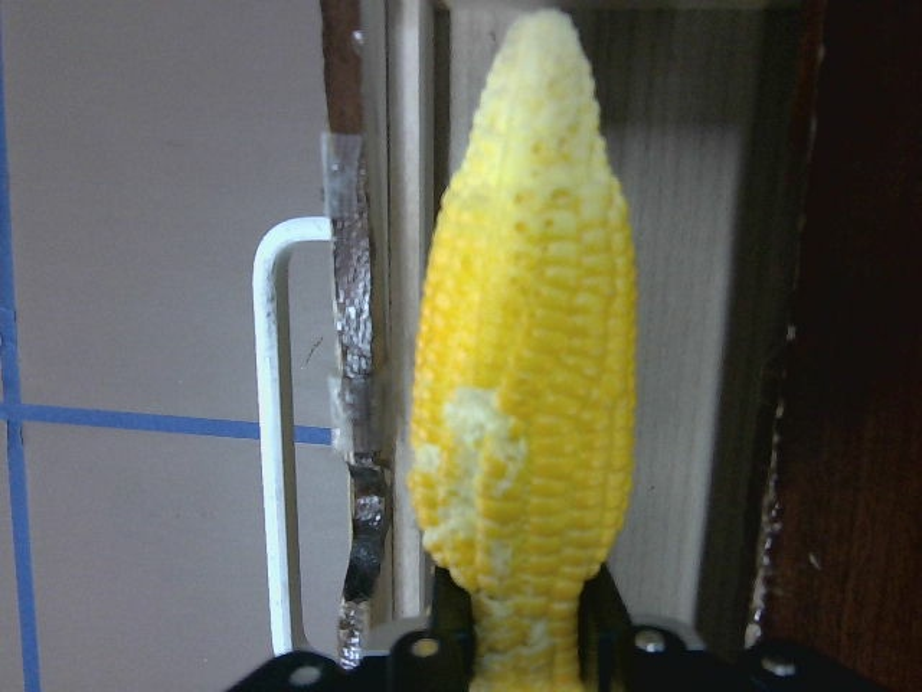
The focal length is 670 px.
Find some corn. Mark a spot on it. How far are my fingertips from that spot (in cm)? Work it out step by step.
Where the fingertips would meet: at (516, 588), depth ≈ 16.0 cm
Corn: at (523, 388), depth ≈ 12.4 cm
Forward = object depth − fingertip depth = 12.4 − 16.0 = -3.6 cm
Right of the fingertips ≈ -0.2 cm
Down from the fingertips ≈ -5.0 cm
Straight-line distance = √(forward² + right² + down²) = √((-3.6)² + (-0.2)² + (-5.0)²) = 6.2 cm
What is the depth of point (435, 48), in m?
0.228
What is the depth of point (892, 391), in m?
0.154
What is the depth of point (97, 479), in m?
0.390
